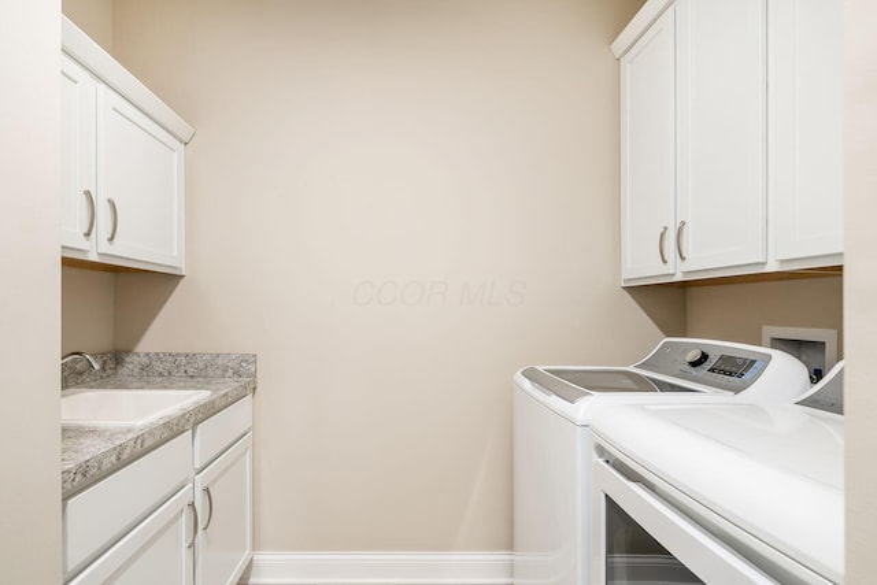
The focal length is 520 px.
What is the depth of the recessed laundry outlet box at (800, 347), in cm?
154.2
